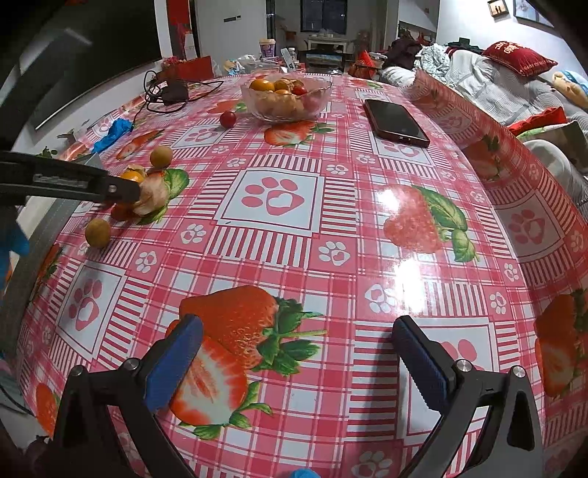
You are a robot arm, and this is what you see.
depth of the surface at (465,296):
118 millimetres
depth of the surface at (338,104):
320 millimetres
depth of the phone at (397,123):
257 millimetres
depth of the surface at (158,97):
365 millimetres
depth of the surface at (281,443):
77 millimetres
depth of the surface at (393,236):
148 millimetres
